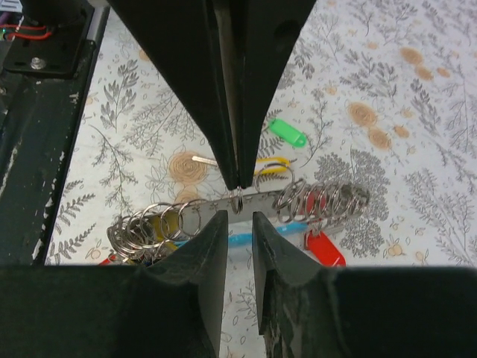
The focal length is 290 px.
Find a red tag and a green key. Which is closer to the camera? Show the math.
Red tag: pixel (320, 245), depth: about 27.4 cm
Green key: pixel (287, 132), depth: about 33.8 cm
Comparison: 27.4 < 33.8
Closer: red tag
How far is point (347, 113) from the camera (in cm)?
37.4
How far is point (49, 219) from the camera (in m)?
0.252
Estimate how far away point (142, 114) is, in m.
0.321
